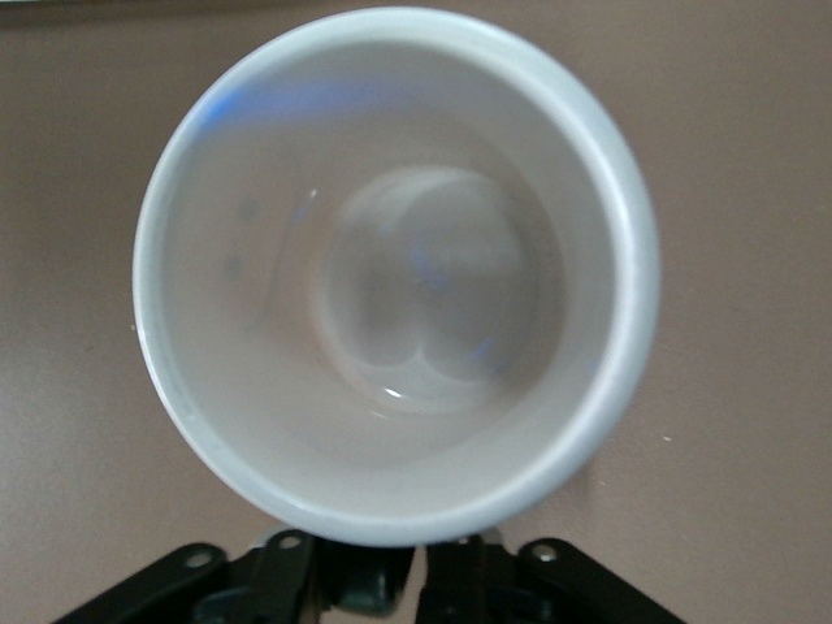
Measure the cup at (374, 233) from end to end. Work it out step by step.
Real span ≈ 9.6 cm
Opposite edges: (277, 38), (515, 514)
Span in pixels = √((515 - 277)² + (514 - 38)²) = 532 px
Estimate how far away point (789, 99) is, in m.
0.159
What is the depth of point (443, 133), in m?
0.137
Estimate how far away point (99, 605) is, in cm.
9.5
